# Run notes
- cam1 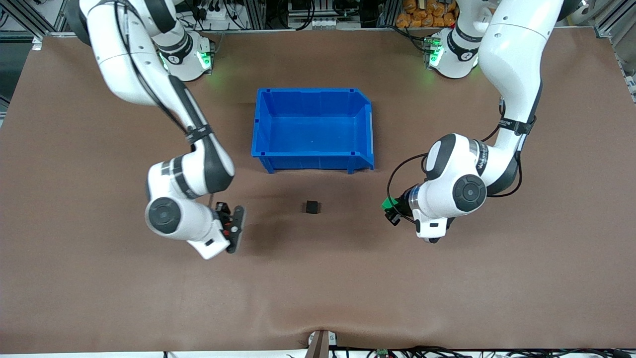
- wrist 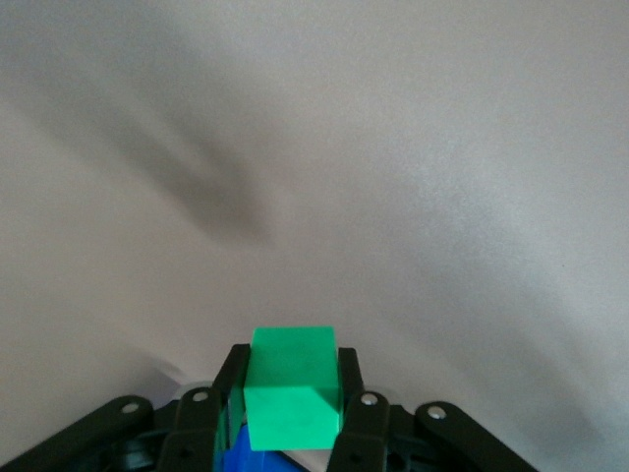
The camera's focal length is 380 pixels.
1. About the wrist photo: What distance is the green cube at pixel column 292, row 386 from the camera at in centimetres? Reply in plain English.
It's 13.1 centimeters away.
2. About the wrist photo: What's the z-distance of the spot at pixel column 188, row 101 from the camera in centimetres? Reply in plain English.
It's about 21.4 centimeters away.
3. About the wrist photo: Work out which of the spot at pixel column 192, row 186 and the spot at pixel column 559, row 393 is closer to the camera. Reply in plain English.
The closer one is the spot at pixel column 192, row 186.
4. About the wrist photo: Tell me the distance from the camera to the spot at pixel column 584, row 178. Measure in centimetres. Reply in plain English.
Roughly 23.5 centimeters.
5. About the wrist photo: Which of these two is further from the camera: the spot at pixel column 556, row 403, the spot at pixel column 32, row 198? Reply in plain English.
Probably the spot at pixel column 556, row 403.
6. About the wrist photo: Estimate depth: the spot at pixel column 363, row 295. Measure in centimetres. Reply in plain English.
27.2 centimeters from the camera.
